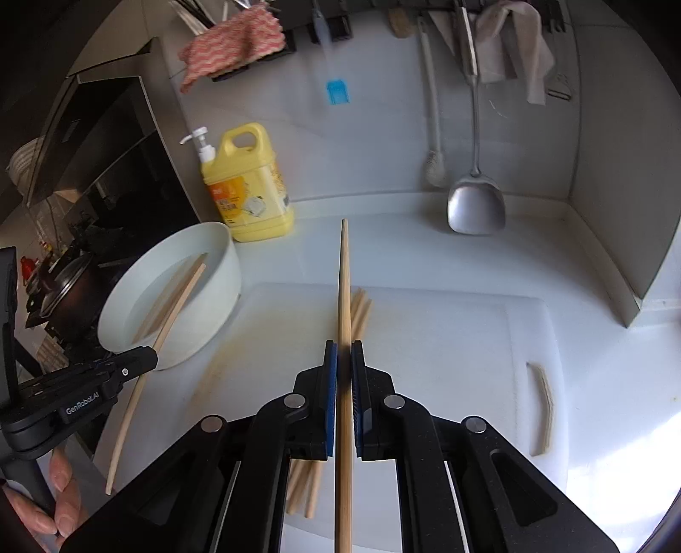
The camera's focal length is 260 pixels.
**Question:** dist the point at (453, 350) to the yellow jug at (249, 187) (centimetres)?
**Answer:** About 38.7 centimetres

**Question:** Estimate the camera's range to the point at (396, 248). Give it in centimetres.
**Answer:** About 38.2 centimetres

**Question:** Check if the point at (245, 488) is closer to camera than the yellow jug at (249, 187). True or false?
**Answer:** True

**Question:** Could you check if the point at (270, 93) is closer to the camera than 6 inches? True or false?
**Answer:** False

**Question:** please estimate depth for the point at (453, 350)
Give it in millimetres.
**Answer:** About 237 millimetres

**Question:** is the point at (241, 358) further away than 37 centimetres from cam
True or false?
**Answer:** False

